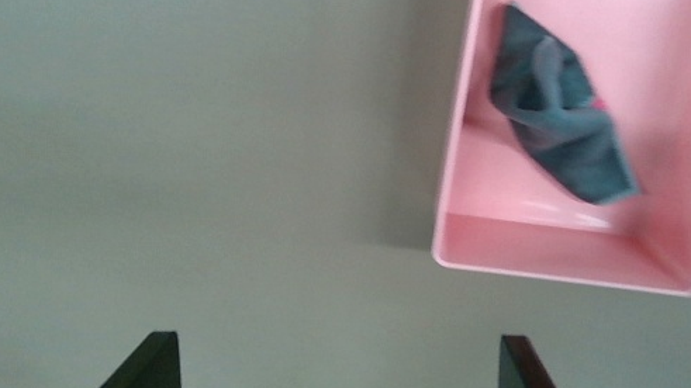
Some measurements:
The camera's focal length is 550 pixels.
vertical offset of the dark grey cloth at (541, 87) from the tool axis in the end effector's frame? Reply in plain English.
To line the gripper up with the dark grey cloth at (541, 87) in its own frame, it must move 7.7cm up.
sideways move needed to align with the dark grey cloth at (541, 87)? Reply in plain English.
Laterally, the dark grey cloth at (541, 87) lies away from the gripper tips by 14.7cm right.
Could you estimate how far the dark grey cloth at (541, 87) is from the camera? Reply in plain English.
From where the picture was taken, the dark grey cloth at (541, 87) is about 45.3cm away.
